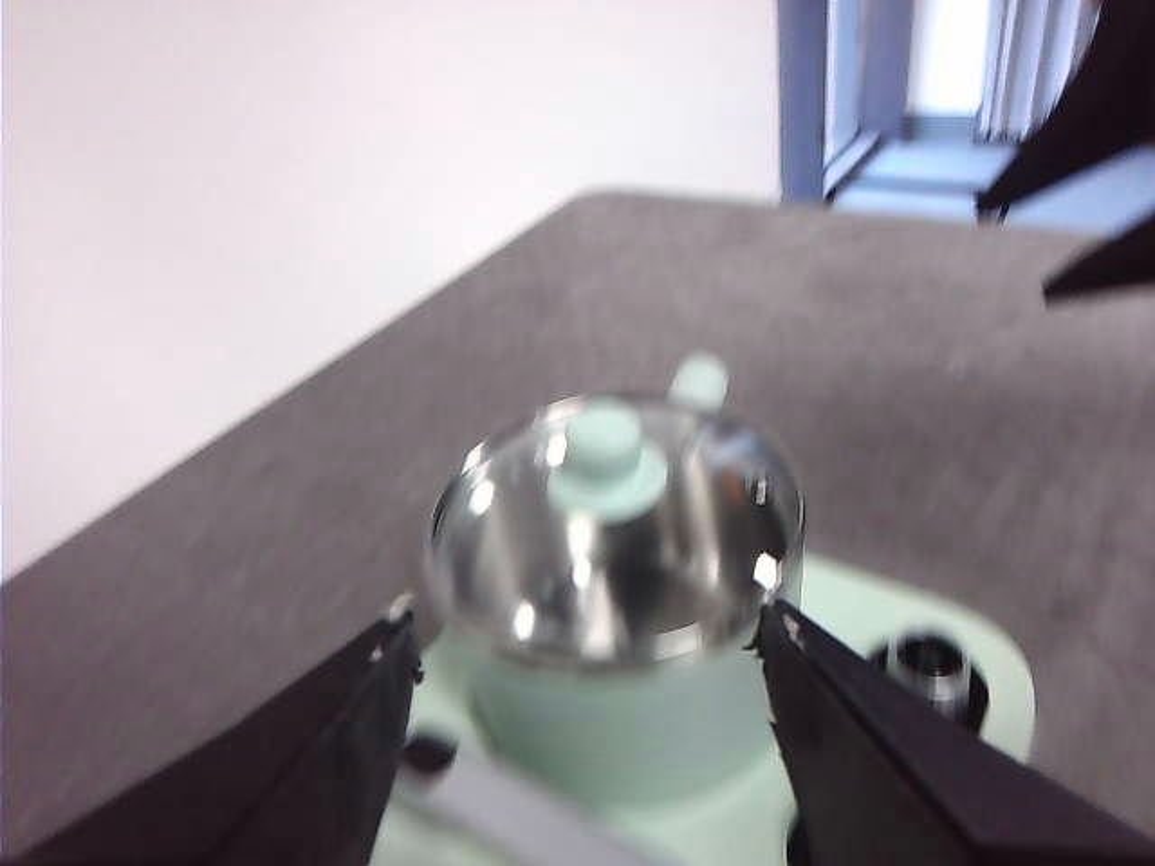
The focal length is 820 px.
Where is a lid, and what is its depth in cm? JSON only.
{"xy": [616, 533], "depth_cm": 32.6}
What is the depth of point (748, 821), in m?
0.32
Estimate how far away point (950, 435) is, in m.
0.58
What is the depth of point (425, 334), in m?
0.81
